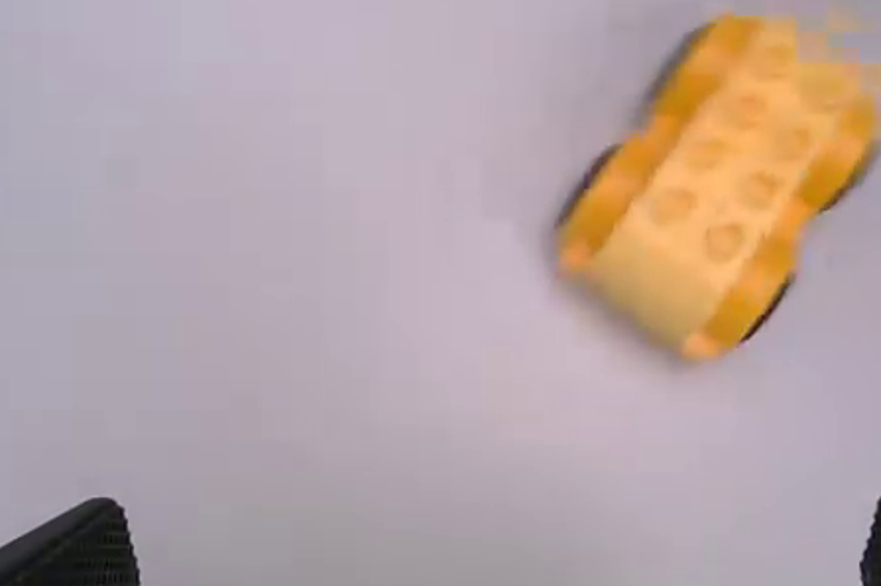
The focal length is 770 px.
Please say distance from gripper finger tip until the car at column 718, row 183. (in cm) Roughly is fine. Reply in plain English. Around 12 cm to the car at column 718, row 183.
